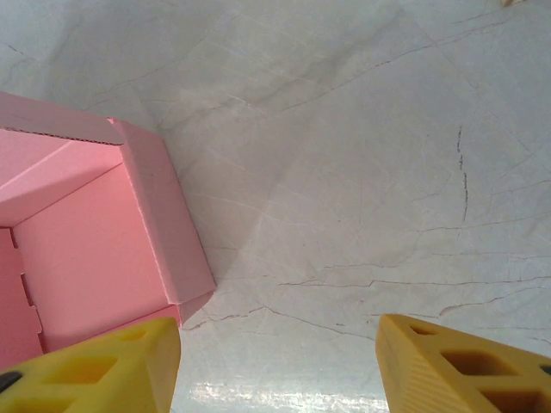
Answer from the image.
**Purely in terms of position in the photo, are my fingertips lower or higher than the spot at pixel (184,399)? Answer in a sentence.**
In the photo, the fingertips appear higher than the spot at pixel (184,399).

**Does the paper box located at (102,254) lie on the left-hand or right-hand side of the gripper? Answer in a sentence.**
To grasp the paper box located at (102,254), the jaws have to slide left.

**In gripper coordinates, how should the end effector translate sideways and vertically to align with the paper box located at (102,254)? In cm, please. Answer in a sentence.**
Aligning the claw with the paper box located at (102,254) in the gripper's own frame takes 11.7 cm to the left and 5.7 cm down.

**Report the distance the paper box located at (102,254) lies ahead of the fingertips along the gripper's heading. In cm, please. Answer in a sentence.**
The paper box located at (102,254) lies ahead of the gripper tips, along the gripper axis, by 12.3 cm.

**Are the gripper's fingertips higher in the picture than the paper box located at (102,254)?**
No.

